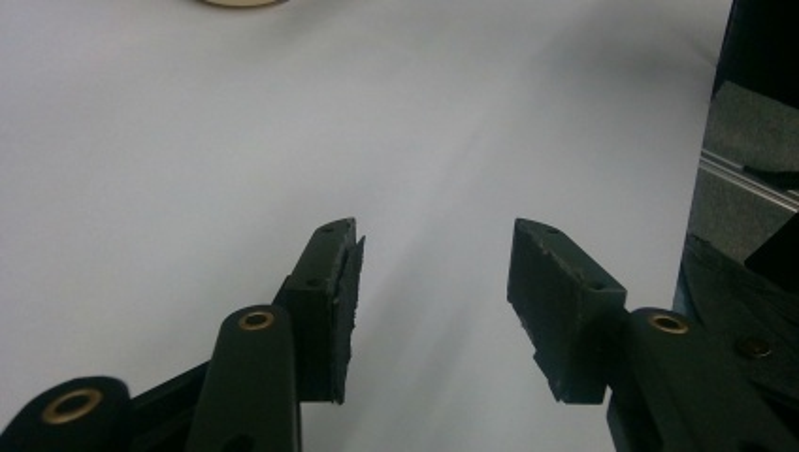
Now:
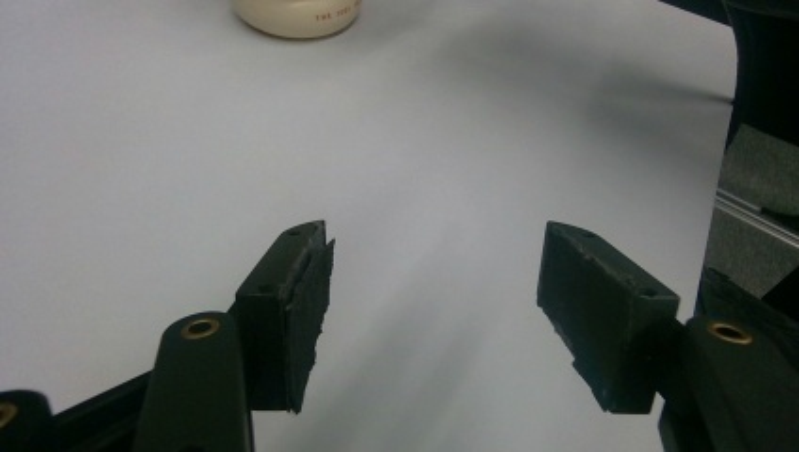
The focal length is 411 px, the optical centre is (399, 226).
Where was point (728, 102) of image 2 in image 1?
[711, 59]
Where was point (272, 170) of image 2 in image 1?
[214, 157]
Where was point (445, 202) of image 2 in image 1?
[408, 183]
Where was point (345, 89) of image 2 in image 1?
[296, 62]
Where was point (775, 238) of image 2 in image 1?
[757, 195]
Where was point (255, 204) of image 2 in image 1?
[195, 196]
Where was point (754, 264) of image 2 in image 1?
[737, 223]
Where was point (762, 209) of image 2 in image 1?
[744, 168]
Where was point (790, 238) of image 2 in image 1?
[771, 194]
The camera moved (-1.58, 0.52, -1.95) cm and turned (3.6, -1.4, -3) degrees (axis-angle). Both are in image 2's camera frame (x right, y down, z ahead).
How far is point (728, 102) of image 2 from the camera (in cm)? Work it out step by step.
Same point in image 1: (711, 59)
Lens distortion: small
With the camera's turn undone = (711, 59) rotated by (-3.6, 1.4, 3) degrees = (728, 102)
Parallax in x = 728 − 728 = 0 px, too small to triangulate
Depth ≈ 33.3 cm
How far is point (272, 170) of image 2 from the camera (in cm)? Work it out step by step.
Same point in image 1: (214, 157)
Lens distortion: small
With the camera's turn undone = (214, 157) rotated by (-3.6, 1.4, 3) degrees = (231, 175)
Parallax in x = 231 − 272 = -41 px
Pixels from centre = 231 − 399 = -168 px
Depth = (focal length × move right − pixels from centre × move ahead) / parallax = (411 × (-1.58) − (-168) × (-1.95)) / (-41) = (-649.38 − 327.6) / (-41) = -976.98 / (-41) = 23.8 cm
